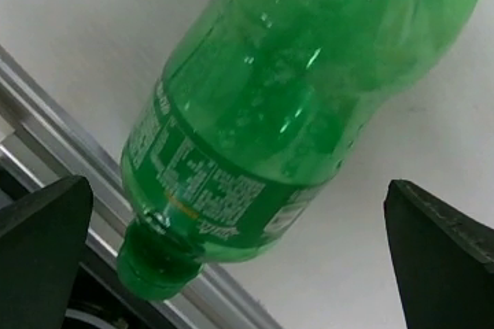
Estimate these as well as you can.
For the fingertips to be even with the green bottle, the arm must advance 7 mm.
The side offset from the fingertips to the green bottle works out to 16 mm right.
